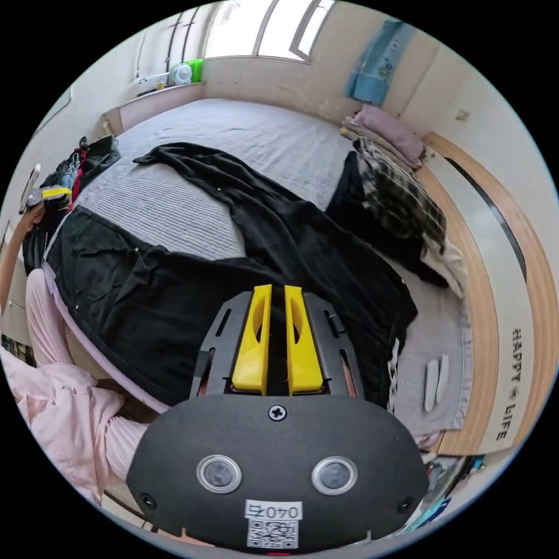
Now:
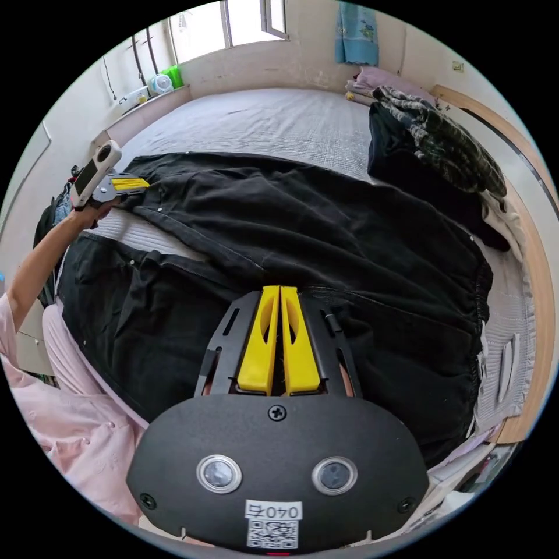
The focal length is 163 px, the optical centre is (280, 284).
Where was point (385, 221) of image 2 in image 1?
[321, 253]
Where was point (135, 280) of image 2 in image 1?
[139, 263]
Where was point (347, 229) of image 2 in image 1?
[291, 255]
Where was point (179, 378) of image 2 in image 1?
[164, 337]
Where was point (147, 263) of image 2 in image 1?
[152, 253]
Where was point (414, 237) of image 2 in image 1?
[340, 266]
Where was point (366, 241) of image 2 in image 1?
[302, 265]
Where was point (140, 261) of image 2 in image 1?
[144, 250]
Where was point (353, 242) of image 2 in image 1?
[292, 264]
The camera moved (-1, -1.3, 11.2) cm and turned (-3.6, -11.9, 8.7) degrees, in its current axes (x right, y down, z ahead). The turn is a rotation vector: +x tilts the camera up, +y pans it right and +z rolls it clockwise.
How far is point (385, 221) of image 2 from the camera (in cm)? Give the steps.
Match in image 1: (321, 253)
Lens distortion: too large to triangulate
Estimated depth ≈ 20.2 cm
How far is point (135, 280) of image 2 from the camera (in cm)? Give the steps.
Match in image 1: (139, 263)
Lens distortion: too large to triangulate
Estimated depth ≈ 17.5 cm
